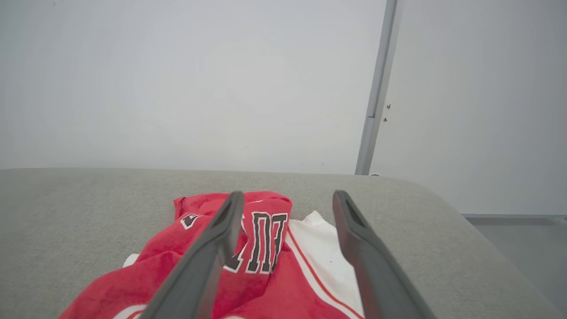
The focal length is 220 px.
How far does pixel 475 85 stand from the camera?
61.2 cm

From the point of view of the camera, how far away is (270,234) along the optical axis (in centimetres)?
22.3

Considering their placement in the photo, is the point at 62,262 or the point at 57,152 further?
the point at 57,152

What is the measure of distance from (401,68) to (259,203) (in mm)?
573

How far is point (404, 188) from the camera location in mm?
450

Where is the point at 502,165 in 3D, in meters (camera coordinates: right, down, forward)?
(0.749, 0.022, 0.710)

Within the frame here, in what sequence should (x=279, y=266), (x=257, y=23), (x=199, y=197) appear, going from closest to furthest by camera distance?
(x=279, y=266) → (x=199, y=197) → (x=257, y=23)

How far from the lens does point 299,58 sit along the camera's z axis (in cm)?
54.1

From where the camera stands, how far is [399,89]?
1.994 feet

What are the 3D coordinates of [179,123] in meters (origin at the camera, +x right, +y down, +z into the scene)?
(-0.277, -0.095, 0.591)

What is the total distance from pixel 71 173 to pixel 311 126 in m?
0.573

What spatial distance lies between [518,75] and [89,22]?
1.151 m

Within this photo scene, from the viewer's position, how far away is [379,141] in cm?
66.3

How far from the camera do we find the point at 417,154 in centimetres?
68.4

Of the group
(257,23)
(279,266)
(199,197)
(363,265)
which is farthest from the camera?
(257,23)

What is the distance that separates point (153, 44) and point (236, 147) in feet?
1.055

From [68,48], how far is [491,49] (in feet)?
3.614

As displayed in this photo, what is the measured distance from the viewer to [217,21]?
19.79 inches

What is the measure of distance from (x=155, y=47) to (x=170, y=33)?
4.9 cm

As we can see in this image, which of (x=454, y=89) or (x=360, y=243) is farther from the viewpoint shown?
(x=454, y=89)

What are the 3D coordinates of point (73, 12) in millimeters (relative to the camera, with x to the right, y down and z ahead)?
(-483, -340, 477)

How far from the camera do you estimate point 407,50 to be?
0.570 metres

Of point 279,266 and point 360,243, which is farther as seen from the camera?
point 279,266
